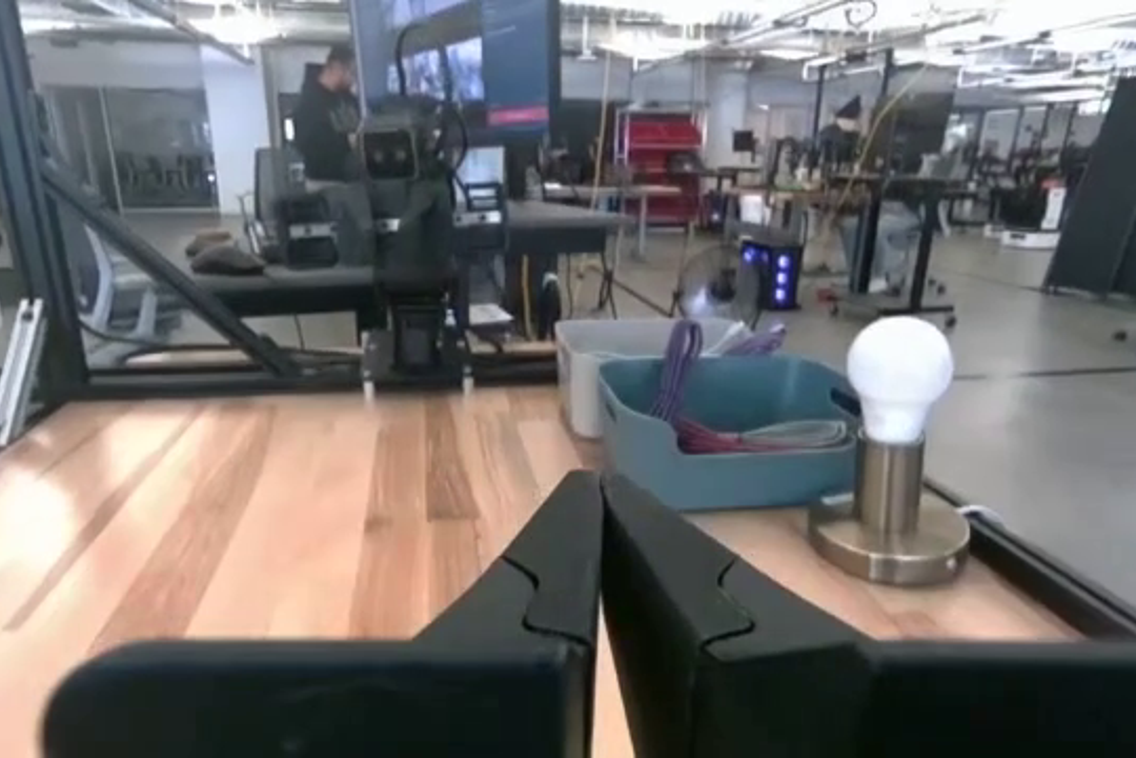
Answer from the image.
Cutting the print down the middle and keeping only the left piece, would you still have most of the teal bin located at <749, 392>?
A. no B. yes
A
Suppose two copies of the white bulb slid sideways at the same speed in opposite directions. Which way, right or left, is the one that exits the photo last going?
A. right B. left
B
